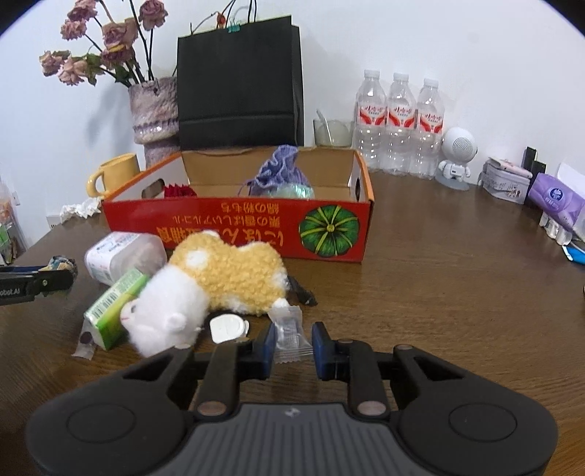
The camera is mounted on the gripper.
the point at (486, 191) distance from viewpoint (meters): 0.51
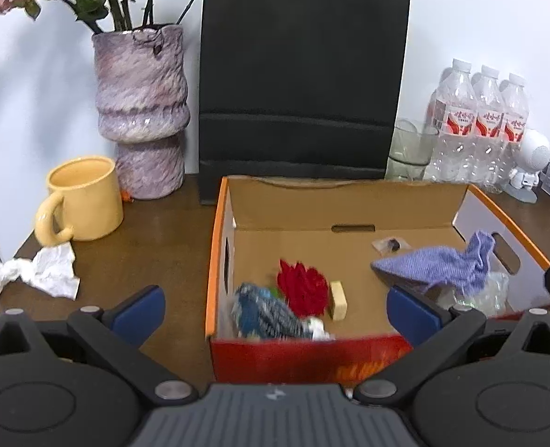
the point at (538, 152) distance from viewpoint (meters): 0.51
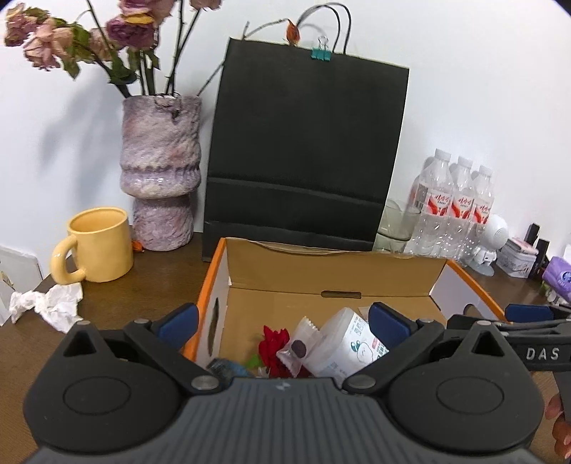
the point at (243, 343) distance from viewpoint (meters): 0.26
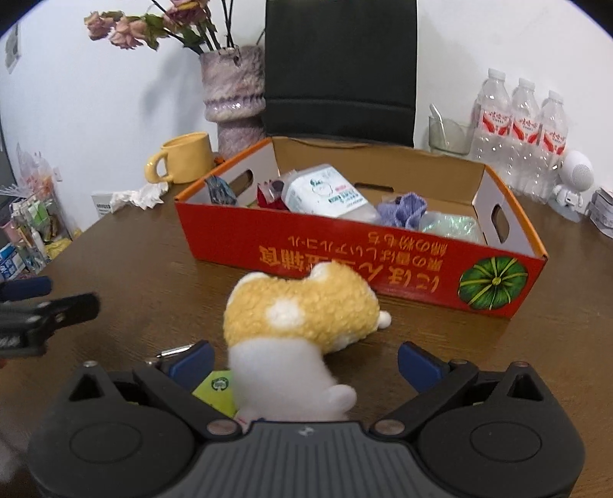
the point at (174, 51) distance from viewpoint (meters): 0.50
